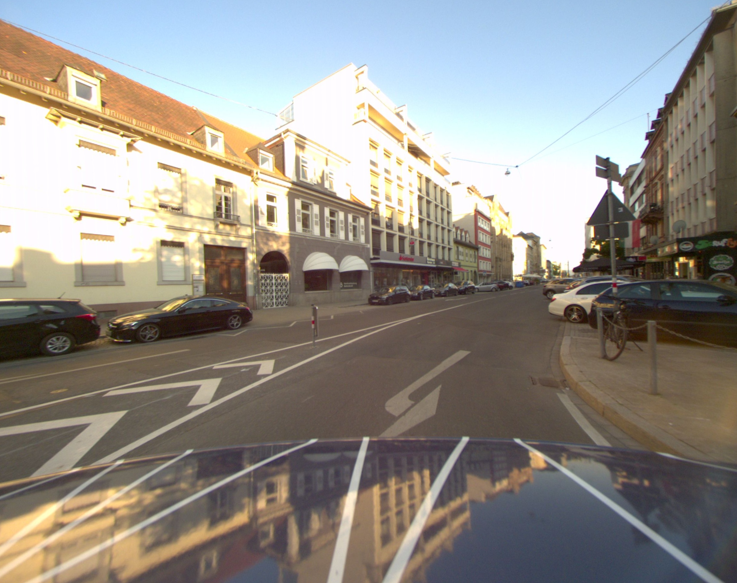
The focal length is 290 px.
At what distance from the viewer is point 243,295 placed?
1707cm

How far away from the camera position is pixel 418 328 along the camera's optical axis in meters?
10.7

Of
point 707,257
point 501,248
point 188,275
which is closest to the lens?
point 188,275

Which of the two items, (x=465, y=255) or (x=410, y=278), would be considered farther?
(x=465, y=255)

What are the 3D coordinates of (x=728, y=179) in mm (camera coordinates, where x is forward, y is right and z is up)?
(16864, 20552, 6363)

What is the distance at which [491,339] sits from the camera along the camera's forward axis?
8.63 metres

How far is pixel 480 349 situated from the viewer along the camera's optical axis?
24.5 feet

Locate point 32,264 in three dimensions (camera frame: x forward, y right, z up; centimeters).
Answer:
(1020, -1175, 93)

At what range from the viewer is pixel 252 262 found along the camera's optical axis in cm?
1734

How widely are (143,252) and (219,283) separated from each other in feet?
12.3

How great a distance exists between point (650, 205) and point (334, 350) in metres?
38.8

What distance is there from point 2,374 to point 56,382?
7.34 ft

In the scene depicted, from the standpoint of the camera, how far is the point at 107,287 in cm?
1183

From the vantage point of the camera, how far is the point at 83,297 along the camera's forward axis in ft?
37.0

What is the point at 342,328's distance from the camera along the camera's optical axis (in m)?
11.5

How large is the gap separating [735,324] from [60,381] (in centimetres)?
1288

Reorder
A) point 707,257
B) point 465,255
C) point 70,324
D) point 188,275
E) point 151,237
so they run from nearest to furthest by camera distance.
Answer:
point 70,324
point 151,237
point 188,275
point 707,257
point 465,255

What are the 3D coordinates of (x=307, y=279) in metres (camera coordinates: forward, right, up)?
(25.28, -5.21, 1.01)

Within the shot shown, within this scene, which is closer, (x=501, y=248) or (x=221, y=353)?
(x=221, y=353)

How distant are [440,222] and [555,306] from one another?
110 feet

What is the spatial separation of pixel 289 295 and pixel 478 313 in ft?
39.5

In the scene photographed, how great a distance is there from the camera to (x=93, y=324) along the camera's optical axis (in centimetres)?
826

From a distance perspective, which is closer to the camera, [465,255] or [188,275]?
[188,275]
